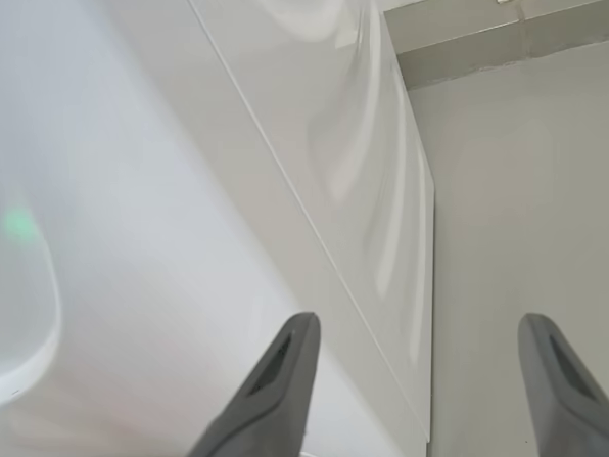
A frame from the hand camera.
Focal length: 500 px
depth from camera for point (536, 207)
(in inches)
24.5 inches
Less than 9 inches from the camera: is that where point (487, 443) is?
no
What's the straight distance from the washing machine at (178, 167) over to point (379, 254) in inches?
8.6 inches
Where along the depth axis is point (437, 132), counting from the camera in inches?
33.8 inches
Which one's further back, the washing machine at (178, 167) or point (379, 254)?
point (379, 254)
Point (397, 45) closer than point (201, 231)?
no
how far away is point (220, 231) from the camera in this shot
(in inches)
8.8 inches
